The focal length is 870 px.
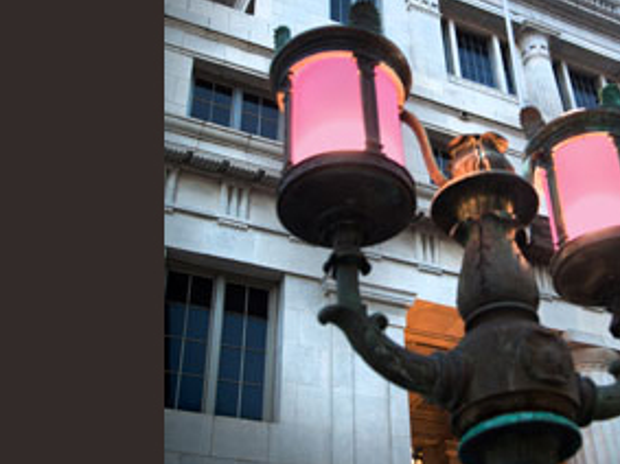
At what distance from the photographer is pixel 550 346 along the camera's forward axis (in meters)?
4.48

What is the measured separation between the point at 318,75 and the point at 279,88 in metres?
0.38

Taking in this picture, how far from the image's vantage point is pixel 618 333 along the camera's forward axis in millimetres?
5280

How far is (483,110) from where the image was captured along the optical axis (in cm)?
1989

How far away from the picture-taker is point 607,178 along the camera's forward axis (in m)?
5.41

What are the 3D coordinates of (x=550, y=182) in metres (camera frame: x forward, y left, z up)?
(5.73, -1.61, 0.32)

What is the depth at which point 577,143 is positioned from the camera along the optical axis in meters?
5.70

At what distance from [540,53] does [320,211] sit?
19515 millimetres

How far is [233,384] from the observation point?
13.9m

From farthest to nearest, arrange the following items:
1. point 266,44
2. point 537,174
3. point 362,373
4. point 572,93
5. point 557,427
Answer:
point 572,93 → point 266,44 → point 362,373 → point 537,174 → point 557,427

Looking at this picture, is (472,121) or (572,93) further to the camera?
(572,93)

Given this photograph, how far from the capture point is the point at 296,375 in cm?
1381

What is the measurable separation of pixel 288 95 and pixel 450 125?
1399cm

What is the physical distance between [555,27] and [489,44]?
2153mm

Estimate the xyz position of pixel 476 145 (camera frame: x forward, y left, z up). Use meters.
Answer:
(5.59, -1.07, 0.56)

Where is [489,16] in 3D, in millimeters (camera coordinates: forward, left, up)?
(22971, -4796, 5842)

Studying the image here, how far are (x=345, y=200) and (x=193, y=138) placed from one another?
436 inches

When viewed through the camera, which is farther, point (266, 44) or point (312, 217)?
point (266, 44)

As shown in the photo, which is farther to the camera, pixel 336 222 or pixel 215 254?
pixel 215 254

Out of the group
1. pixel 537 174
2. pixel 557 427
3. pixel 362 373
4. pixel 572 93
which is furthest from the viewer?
pixel 572 93

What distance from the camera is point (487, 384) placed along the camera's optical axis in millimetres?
4404

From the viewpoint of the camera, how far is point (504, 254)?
4994 millimetres

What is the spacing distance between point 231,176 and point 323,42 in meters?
10.2
